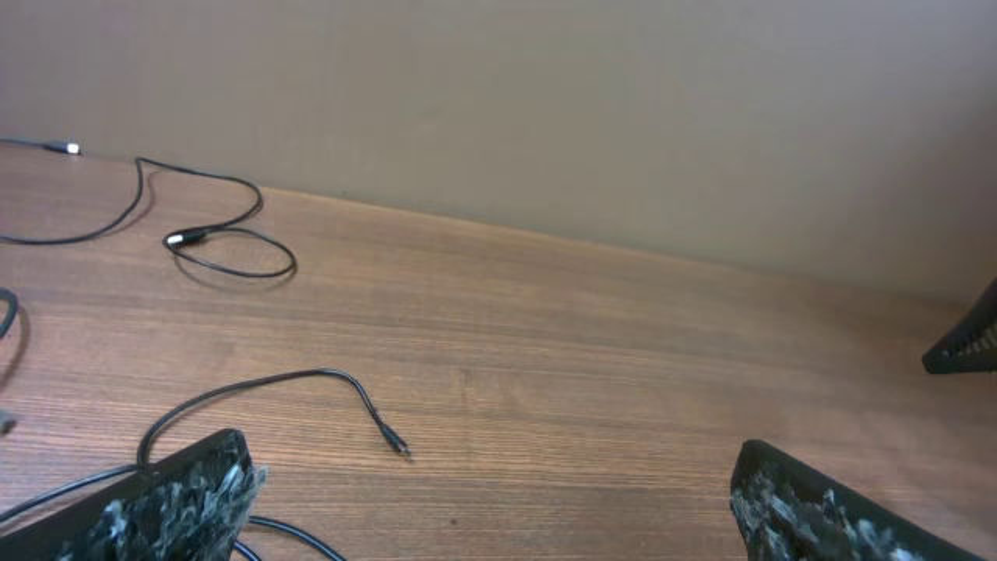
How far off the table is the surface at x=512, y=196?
About 3.7 cm
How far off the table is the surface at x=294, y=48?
About 15.2 cm
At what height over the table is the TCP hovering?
About 17.7 cm
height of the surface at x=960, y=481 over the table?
About 0.0 cm
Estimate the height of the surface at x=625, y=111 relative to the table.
About 16.8 cm
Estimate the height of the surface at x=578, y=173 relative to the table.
About 8.4 cm
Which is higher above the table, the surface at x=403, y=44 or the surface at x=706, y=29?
The surface at x=706, y=29
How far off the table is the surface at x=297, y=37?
About 16.4 cm
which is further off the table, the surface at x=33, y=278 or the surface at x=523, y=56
The surface at x=523, y=56
